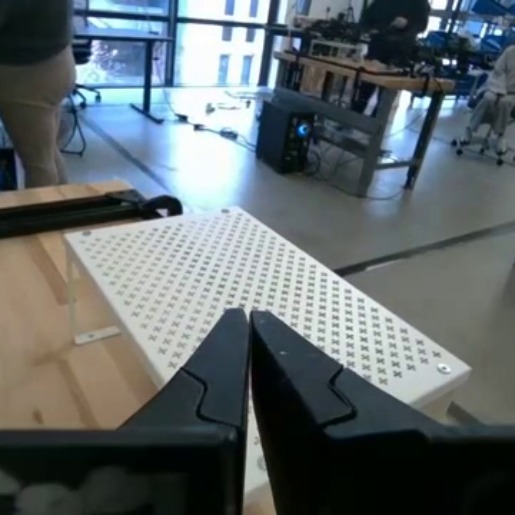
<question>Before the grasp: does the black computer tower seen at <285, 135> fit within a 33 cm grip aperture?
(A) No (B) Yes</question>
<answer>(A) No</answer>
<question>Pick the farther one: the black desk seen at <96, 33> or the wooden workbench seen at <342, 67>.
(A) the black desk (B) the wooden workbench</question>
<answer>(A) the black desk</answer>
